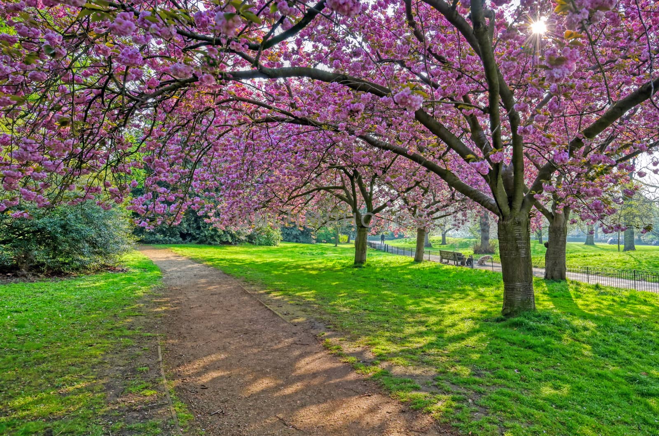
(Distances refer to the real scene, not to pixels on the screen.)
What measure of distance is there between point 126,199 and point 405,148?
6612 millimetres

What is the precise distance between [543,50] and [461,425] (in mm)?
4719

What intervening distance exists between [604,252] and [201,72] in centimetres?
3082

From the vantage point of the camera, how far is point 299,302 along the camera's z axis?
891 centimetres

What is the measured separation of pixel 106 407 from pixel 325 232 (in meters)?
43.9

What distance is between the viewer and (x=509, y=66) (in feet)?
15.8

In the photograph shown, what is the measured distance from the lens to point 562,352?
548cm

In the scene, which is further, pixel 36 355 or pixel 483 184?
pixel 483 184

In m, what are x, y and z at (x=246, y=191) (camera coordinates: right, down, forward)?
(-3.27, -1.06, 13.03)

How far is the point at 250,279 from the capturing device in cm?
1235

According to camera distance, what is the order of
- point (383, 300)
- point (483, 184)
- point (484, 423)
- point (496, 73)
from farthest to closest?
1. point (483, 184)
2. point (383, 300)
3. point (496, 73)
4. point (484, 423)

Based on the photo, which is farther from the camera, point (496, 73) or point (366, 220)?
point (366, 220)

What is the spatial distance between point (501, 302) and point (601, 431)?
5.90 metres

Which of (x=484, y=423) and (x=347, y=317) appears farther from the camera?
(x=347, y=317)

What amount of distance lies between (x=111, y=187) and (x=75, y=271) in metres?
7.97

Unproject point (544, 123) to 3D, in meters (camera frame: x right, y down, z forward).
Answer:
(3.27, -1.44, 5.00)

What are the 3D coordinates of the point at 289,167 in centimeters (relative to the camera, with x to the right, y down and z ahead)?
(-153, -192, 1257)

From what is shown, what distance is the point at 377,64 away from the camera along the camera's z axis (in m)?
5.14

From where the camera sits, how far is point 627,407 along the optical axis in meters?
3.88

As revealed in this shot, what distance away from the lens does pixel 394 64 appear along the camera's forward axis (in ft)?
22.2

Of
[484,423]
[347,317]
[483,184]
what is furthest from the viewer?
[483,184]

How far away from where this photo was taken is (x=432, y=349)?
559 centimetres

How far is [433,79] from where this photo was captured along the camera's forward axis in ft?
22.2
